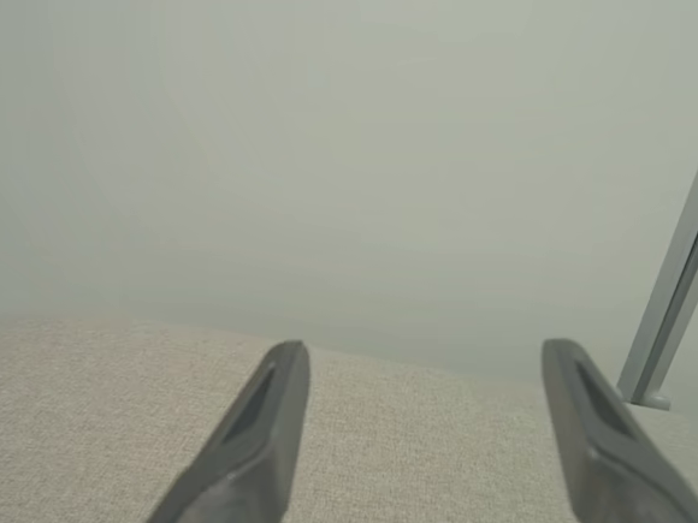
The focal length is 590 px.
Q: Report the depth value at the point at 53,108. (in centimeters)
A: 72.8 cm.
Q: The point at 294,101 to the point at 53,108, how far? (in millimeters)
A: 275 mm.
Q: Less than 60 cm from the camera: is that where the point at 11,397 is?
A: Yes.
